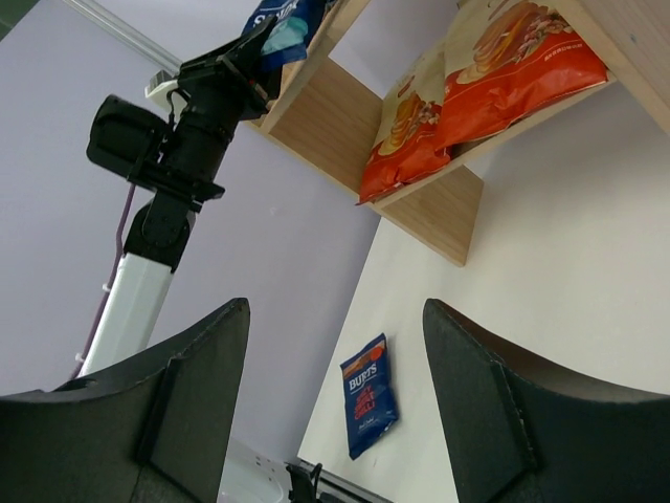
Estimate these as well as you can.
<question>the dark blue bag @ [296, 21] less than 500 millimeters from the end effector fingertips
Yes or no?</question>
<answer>Yes</answer>
